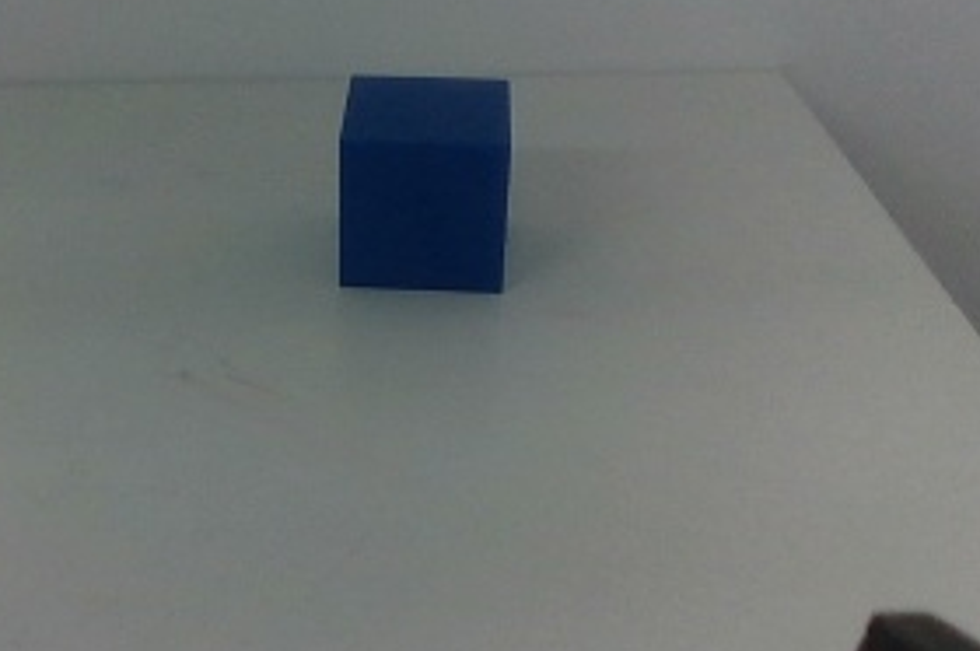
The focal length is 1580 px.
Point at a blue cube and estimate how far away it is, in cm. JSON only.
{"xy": [425, 183], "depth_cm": 46.7}
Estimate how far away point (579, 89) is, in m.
0.635
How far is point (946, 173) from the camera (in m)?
0.665
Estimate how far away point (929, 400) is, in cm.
42.9
